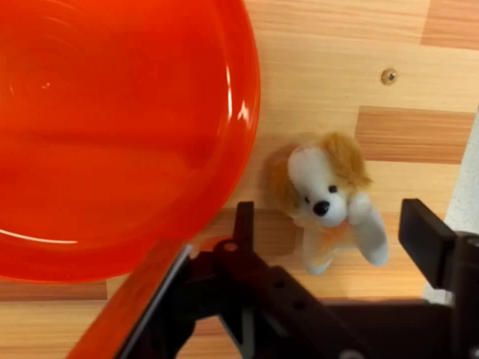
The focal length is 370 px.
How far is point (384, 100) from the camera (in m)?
0.179
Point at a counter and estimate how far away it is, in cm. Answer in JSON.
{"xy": [310, 65], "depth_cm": 16.9}
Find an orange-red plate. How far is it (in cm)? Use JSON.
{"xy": [100, 124], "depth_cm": 16.9}
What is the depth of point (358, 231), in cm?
18.5
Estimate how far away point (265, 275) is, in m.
0.098
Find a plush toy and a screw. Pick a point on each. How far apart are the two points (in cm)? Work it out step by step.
Plush toy: pixel (316, 185), depth ≈ 17.5 cm
Screw: pixel (389, 76), depth ≈ 17.5 cm
Difference across the image ≈ 6.2 cm
Depth difference = 17.5 - 17.5 = 0.0 cm
Straight-line distance = sqrt(difference across the image^2 + depth difference^2) = sqrt(6.2^2 + 0.0^2) = 6.2 cm
